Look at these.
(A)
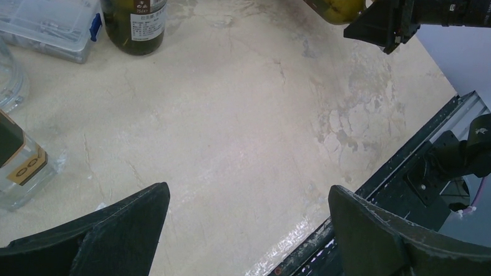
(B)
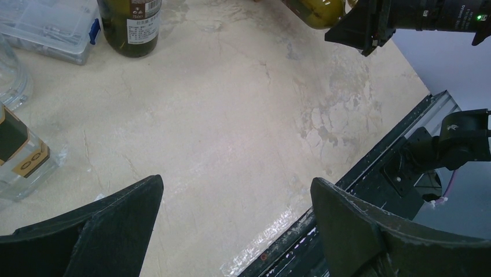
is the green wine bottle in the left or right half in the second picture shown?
Left
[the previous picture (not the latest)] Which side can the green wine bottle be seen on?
Left
